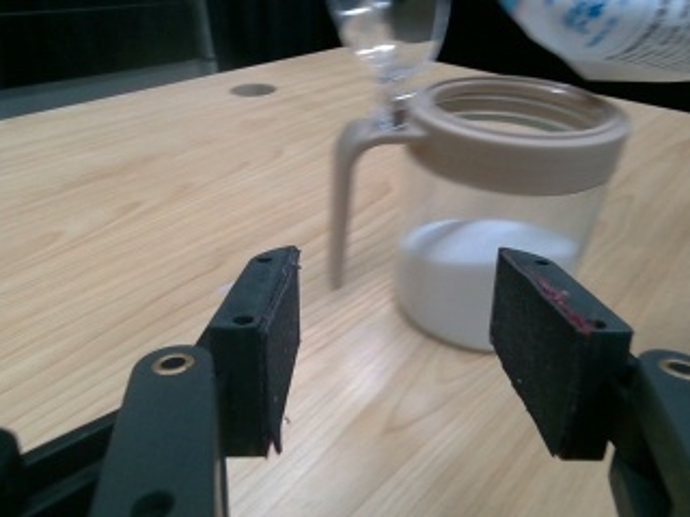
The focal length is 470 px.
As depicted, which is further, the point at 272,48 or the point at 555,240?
the point at 272,48

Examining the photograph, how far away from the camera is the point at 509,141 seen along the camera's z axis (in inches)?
5.61

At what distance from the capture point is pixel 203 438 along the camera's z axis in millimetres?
54

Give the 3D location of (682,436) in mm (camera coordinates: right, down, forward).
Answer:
(39, 21, 53)

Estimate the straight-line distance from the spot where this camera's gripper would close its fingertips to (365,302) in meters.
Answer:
0.110

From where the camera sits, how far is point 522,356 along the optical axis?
8.9cm

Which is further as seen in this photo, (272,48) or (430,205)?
(272,48)

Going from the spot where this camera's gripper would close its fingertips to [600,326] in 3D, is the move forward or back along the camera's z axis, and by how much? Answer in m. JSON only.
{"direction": "back", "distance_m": 0.042}

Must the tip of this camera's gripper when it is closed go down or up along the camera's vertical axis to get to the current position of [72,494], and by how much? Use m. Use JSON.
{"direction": "down", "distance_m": 0.023}

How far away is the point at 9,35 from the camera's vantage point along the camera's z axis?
1322 mm

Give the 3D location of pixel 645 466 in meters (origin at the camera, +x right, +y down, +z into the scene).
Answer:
(0.042, 0.029, 0.063)

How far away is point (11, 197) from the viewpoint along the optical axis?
1.006ft

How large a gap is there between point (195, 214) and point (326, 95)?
25.5 centimetres

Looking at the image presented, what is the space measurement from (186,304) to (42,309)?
0.218 ft

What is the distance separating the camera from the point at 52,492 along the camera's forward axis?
0.060 meters

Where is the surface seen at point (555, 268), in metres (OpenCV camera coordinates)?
(0.041, 0.002, 0.090)

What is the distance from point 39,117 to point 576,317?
49.8 cm

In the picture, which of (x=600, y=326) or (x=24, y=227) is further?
(x=24, y=227)

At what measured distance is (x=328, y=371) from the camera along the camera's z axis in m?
0.188

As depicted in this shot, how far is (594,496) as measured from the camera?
146 millimetres

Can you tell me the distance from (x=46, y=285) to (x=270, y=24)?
1.805 m

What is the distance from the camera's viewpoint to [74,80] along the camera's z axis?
57.92 inches

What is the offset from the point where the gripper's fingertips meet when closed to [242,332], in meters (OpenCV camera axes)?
(-0.027, 0.004, -0.041)

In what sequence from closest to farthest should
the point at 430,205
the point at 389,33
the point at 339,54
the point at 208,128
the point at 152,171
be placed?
the point at 389,33
the point at 430,205
the point at 152,171
the point at 208,128
the point at 339,54

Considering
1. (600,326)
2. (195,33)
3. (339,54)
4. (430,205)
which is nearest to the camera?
(600,326)

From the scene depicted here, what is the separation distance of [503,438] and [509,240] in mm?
70

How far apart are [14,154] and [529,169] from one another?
38.4 cm
